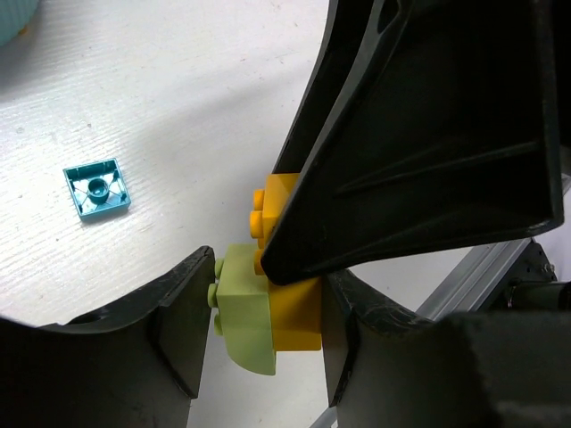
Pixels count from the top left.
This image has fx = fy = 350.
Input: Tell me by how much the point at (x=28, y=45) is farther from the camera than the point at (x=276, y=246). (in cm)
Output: About 13.0 cm
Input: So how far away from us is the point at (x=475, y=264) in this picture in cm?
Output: About 41.9 cm
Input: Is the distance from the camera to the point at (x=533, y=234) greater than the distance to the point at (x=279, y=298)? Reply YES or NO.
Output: NO
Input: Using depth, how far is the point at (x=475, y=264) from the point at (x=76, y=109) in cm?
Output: About 43.8 cm
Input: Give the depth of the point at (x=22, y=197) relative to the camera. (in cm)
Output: About 22.2 cm
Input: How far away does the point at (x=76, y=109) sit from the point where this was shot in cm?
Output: About 24.3 cm
